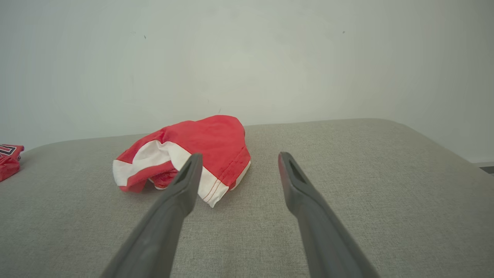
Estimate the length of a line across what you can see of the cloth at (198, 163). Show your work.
Real size: about 19.3 cm
Endpoints: (115, 180), (249, 154)
Size in pixels = sqrt((249 - 115)^2 + (180 - 154)^2) = 136 px
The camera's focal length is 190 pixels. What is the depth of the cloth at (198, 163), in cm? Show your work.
Depth = focal length * real size / size in pixels = 190 * 19.3 / 136 = 27.0 cm
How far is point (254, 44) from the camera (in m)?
0.539
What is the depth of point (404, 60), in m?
0.532
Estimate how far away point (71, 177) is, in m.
0.327
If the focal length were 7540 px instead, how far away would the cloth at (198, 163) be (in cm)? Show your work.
Depth = focal length * real size / size in pixels = 7540 * 19.3 / 136 = 1070.0 cm
